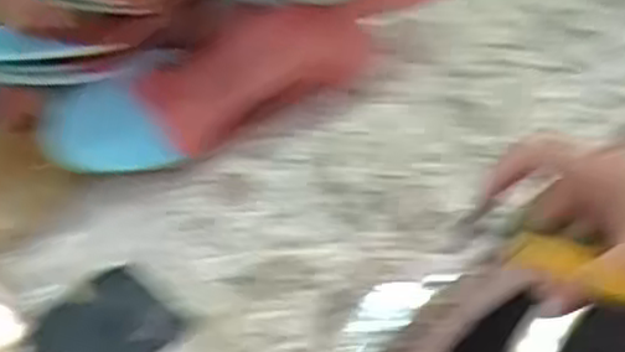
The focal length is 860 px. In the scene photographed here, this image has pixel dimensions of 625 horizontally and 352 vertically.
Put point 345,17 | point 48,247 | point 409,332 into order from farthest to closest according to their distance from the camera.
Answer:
point 345,17
point 48,247
point 409,332

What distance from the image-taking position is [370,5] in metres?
0.666

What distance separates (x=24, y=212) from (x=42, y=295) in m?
0.061

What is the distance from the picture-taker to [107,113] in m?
0.605

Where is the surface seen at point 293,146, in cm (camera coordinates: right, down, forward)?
(-1.4, -2.1, 62.7)

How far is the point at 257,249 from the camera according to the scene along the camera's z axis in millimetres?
573

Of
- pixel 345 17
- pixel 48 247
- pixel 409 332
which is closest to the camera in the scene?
pixel 409 332

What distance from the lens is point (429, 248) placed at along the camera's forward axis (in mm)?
562

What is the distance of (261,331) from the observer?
0.533 metres

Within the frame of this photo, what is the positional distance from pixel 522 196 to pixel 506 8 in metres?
0.281

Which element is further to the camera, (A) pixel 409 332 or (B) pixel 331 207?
(B) pixel 331 207

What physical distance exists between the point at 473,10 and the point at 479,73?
0.184 ft

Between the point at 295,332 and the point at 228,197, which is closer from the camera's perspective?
the point at 295,332

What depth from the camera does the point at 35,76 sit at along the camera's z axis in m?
0.558

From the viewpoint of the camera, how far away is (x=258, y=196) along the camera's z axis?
0.606 m

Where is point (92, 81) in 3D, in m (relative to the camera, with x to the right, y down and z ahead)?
(-0.148, -0.063, 0.585)

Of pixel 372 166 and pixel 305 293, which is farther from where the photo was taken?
pixel 372 166

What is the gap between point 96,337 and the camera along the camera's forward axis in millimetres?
538

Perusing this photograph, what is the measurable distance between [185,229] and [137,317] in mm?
74

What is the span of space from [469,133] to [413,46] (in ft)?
0.291

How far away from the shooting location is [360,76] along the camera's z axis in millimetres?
654

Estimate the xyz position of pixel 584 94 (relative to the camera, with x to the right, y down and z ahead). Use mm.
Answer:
(198, -59, 621)

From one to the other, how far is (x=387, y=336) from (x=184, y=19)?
0.255m
